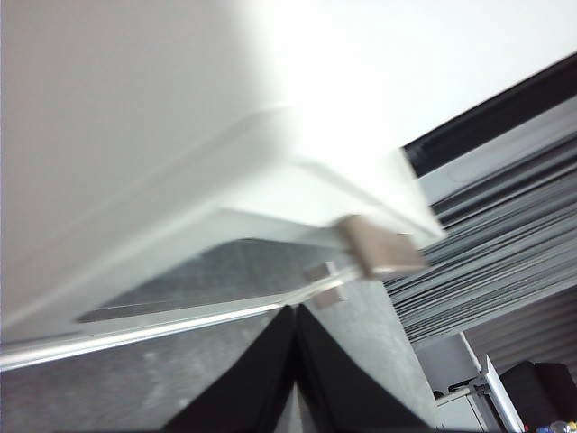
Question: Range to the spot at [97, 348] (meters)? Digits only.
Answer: 0.258

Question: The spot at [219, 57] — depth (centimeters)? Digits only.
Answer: 10.0

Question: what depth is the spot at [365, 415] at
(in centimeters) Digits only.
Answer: 6.6

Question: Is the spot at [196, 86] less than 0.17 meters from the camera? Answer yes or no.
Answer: yes

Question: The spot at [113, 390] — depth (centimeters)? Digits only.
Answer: 26.0

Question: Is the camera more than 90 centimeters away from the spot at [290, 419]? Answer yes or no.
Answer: no

